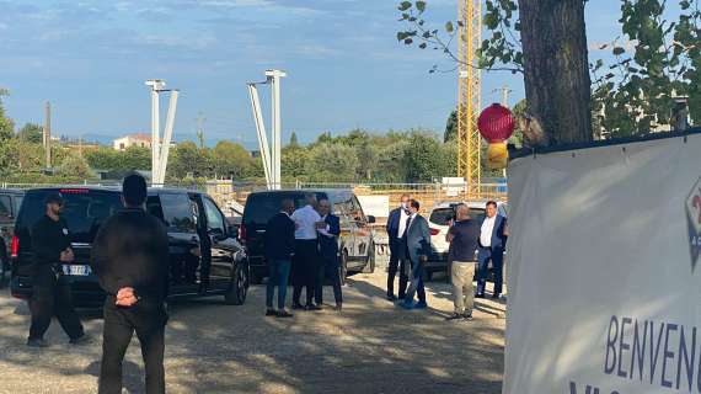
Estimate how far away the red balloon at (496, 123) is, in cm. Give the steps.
Endpoints: (496, 103), (496, 143)
Physical size: about 23.2 cm
Size in pixels = 143 - 103 = 40 px
Focal length: about 1000 px
Distance = focal length * physical size / size in pixels = 1000 * 23.2 / 40 = 580.0 cm
